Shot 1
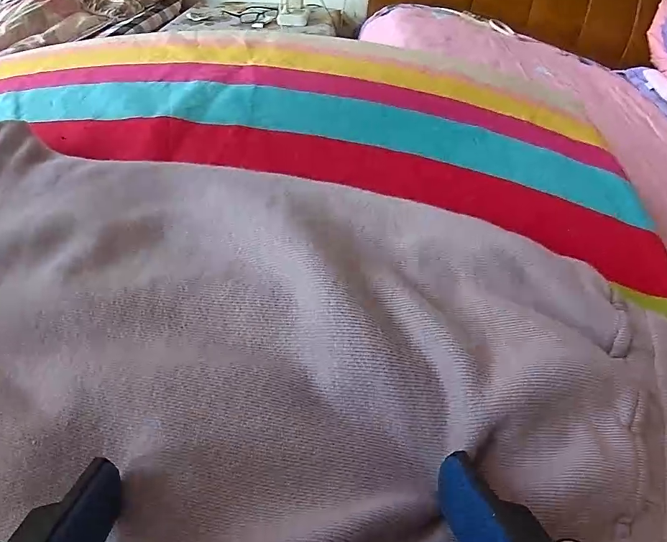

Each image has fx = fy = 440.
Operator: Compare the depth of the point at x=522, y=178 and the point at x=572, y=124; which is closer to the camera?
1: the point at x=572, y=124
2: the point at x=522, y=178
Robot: 2
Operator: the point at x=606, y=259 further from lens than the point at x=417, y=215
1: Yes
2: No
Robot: 1
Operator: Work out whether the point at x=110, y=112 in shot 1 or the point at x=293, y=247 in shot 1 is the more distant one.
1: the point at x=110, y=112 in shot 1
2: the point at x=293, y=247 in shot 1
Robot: 1
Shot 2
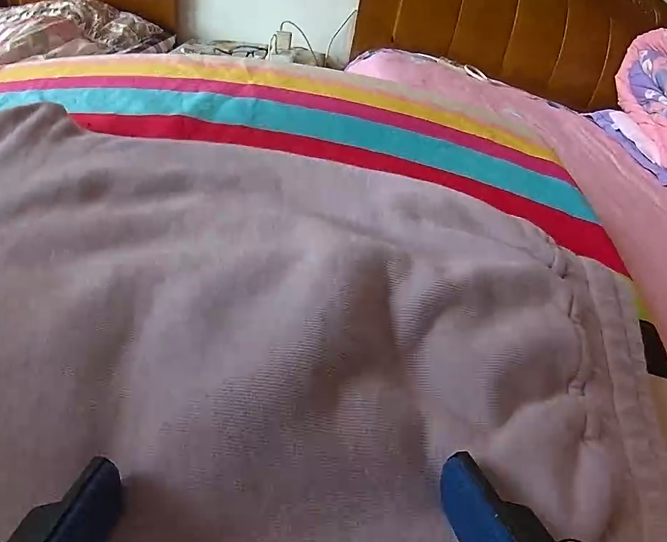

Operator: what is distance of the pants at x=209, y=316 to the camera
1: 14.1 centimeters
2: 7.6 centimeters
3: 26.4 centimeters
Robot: 1
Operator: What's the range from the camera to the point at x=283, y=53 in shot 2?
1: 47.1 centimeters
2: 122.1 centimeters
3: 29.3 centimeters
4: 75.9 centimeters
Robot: 2
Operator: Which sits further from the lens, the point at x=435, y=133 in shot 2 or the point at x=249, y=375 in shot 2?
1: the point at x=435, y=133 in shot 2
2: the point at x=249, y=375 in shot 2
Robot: 1
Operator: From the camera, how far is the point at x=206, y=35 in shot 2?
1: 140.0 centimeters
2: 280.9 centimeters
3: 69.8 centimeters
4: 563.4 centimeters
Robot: 1
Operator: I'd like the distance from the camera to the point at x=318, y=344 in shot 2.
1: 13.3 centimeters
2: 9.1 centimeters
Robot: 1
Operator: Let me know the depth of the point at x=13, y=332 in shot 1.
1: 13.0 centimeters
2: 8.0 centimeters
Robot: 1
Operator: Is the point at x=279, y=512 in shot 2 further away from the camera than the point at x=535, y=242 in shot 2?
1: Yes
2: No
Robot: 2
